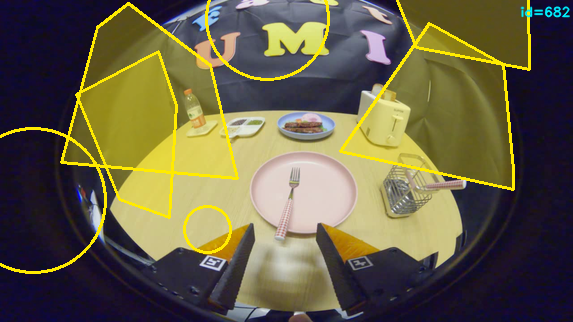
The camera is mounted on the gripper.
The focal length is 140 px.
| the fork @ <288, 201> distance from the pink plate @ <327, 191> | 8.5 centimetres |
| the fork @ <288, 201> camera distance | 23.3 centimetres |
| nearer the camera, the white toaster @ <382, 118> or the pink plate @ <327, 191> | the pink plate |
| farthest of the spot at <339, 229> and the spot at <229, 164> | the spot at <229, 164> |
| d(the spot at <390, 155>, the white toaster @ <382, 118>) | 13.4 centimetres |
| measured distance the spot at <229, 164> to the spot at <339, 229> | 30.7 centimetres |
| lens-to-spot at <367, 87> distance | 62.1 centimetres |
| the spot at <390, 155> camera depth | 37.5 centimetres |
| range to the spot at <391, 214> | 20.4 centimetres |
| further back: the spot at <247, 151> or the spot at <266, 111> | the spot at <266, 111> |
